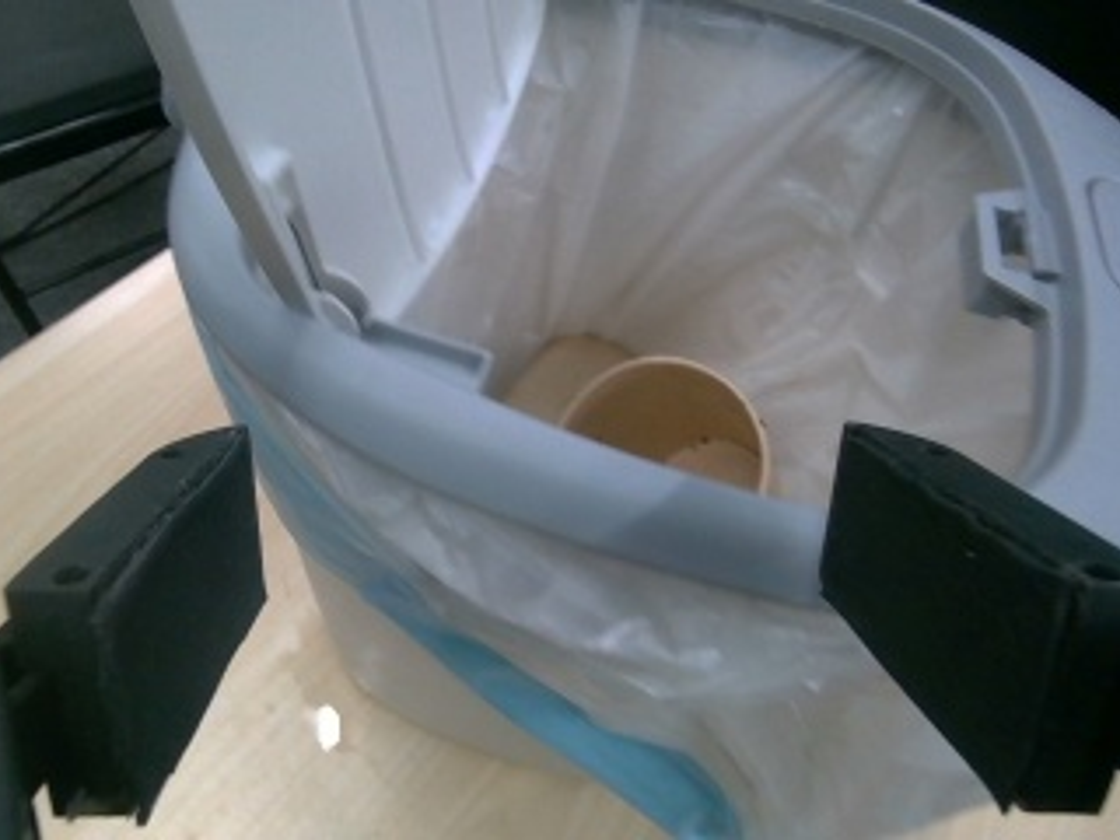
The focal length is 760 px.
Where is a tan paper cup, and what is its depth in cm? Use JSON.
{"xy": [663, 411], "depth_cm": 29.1}
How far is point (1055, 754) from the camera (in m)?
0.066
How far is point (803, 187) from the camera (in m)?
0.253
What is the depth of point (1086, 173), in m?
0.164
